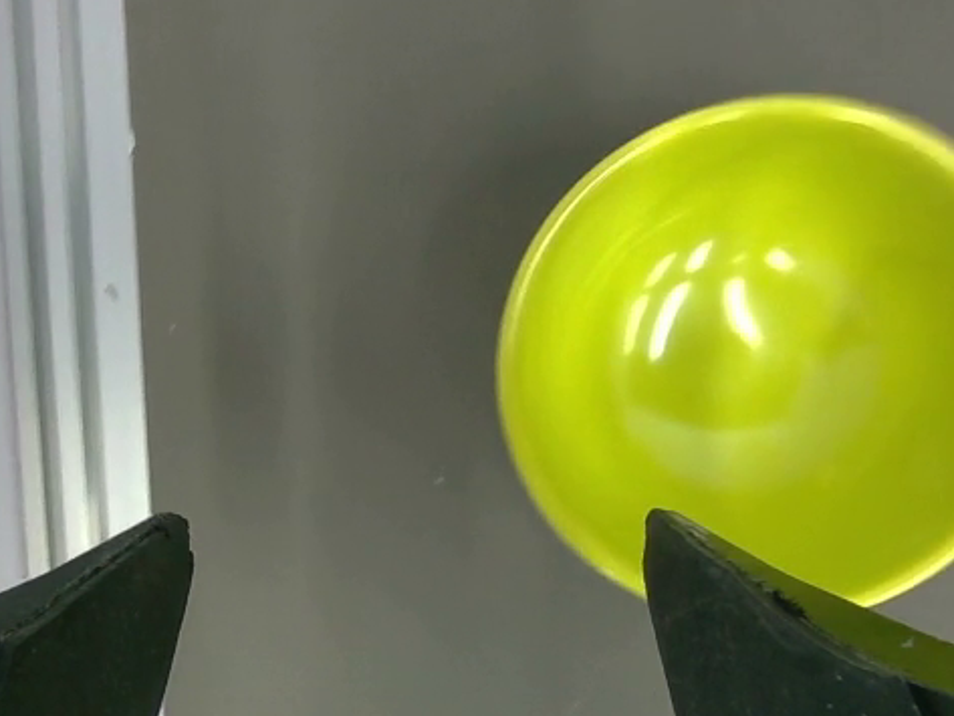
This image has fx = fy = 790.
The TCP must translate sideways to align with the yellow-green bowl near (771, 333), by 9.0 centimeters to the right.
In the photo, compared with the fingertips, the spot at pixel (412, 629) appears lower.
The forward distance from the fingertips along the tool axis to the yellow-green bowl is 6.5 centimeters.
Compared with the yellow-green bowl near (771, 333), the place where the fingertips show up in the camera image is lower.
